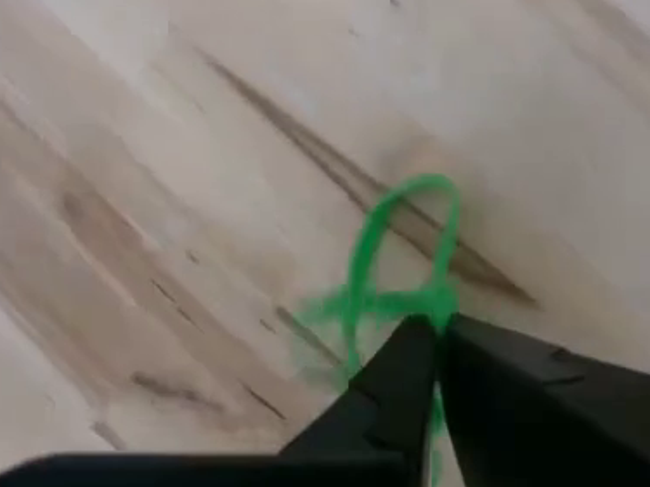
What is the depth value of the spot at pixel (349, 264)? I'd estimate 141 millimeters.
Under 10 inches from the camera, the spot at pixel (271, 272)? yep
